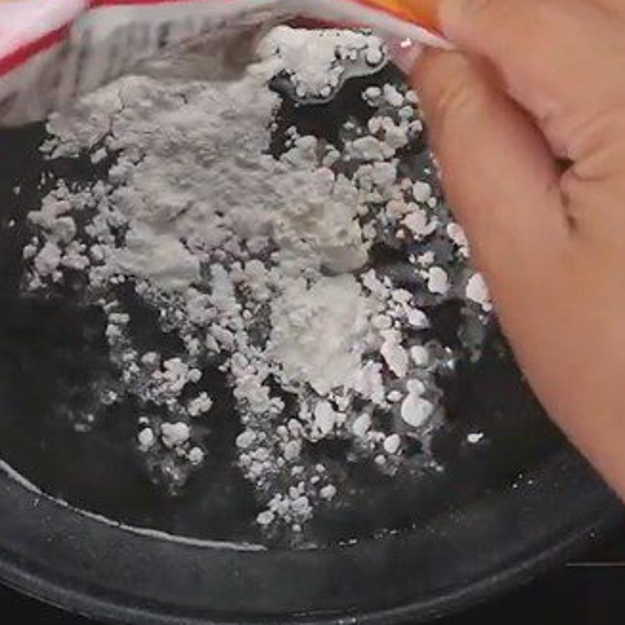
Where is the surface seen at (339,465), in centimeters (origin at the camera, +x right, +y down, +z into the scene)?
(1, 5, 55)

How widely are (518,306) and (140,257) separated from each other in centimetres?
16

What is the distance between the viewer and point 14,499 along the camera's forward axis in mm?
548

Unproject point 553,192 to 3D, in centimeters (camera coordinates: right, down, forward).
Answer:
(6, -3, 41)

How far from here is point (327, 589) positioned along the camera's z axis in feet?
1.77

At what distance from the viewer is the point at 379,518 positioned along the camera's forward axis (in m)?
0.55

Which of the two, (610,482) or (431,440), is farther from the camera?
(431,440)

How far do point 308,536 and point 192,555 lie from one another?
0.04m

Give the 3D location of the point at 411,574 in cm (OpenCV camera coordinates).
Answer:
(3, 8, 54)

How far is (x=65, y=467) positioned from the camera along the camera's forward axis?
1.82 ft

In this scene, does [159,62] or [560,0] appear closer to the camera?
[560,0]

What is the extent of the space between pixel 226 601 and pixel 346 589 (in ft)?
0.13

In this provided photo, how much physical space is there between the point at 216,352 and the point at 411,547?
0.09 meters

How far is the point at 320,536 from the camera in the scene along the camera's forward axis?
552mm

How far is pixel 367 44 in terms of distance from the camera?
0.54 metres

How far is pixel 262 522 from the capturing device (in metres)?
0.55

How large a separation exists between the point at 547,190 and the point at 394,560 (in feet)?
0.57

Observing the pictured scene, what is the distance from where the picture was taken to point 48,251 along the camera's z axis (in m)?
0.54

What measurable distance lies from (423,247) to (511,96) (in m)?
0.12

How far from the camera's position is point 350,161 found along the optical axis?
0.54 m

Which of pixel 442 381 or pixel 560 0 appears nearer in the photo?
pixel 560 0
